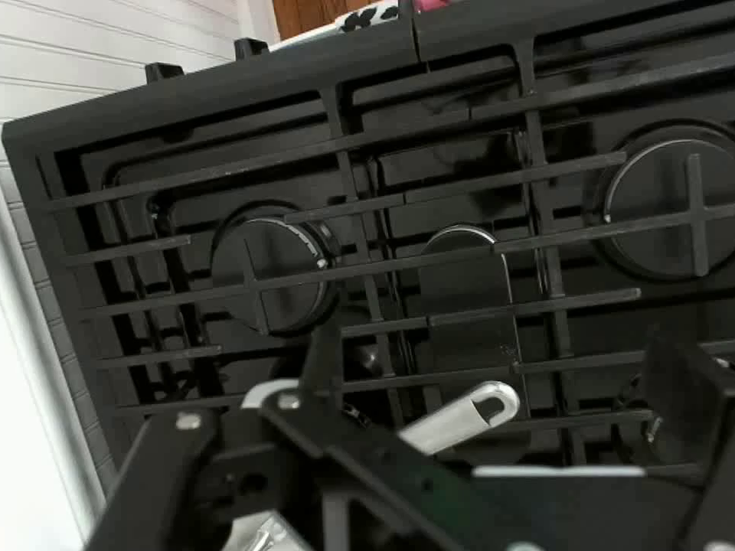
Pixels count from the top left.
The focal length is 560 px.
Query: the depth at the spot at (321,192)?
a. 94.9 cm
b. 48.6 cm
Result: b
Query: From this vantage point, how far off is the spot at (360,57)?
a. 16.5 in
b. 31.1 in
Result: a
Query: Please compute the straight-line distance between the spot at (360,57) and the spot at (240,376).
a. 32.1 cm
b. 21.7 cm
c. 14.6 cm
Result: a
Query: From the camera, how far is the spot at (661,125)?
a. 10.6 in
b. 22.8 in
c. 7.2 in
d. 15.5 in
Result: d
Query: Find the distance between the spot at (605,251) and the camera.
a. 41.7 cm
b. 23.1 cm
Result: a
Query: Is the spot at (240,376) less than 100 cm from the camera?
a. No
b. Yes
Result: b
